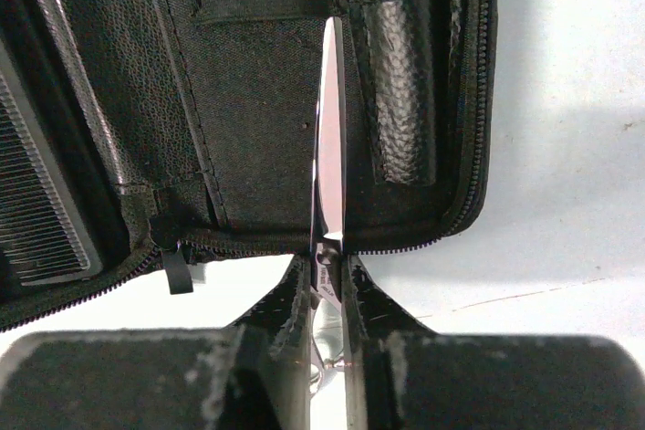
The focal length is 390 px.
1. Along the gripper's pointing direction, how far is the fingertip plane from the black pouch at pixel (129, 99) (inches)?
0.6 inches
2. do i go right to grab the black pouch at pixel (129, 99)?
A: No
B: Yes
A: No
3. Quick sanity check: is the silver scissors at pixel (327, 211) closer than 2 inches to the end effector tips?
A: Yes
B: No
A: Yes
